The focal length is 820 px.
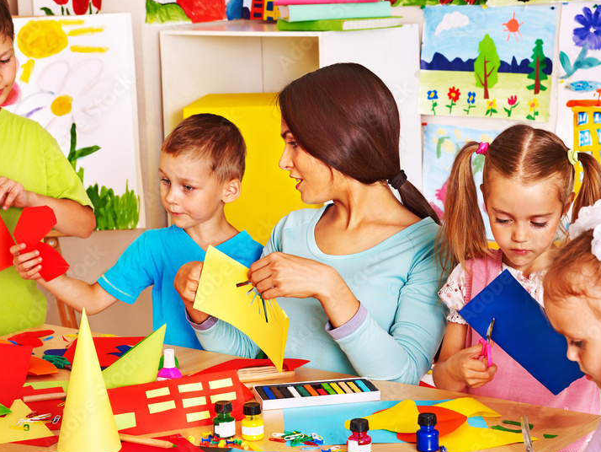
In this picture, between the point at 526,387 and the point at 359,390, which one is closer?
the point at 359,390

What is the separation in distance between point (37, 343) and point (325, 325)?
609 millimetres

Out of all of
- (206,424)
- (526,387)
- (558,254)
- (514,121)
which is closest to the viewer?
(558,254)

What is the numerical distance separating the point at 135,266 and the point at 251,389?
0.54 m

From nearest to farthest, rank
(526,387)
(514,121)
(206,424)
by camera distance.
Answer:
1. (206,424)
2. (526,387)
3. (514,121)

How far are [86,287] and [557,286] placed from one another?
105 centimetres

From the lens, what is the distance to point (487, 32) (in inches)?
98.7

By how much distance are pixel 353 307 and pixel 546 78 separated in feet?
4.33

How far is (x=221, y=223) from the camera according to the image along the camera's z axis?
186cm

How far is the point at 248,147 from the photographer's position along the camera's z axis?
8.85ft

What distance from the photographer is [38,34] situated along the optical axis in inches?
102

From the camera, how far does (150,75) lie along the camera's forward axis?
288cm

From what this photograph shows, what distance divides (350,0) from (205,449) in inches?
66.4

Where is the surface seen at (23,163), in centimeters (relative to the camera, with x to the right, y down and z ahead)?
(-68, -15, 199)

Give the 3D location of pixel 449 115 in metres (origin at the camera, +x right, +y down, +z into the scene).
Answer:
(0.47, -0.35, 2.61)

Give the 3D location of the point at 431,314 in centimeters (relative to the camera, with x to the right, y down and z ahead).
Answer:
(25, 17, 158)

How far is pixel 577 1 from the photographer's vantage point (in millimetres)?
2356

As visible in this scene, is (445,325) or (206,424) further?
(445,325)

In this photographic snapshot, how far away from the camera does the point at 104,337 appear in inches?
66.3

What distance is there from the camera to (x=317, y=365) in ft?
5.28

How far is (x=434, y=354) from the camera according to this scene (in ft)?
5.27

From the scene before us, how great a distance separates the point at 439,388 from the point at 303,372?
247 millimetres
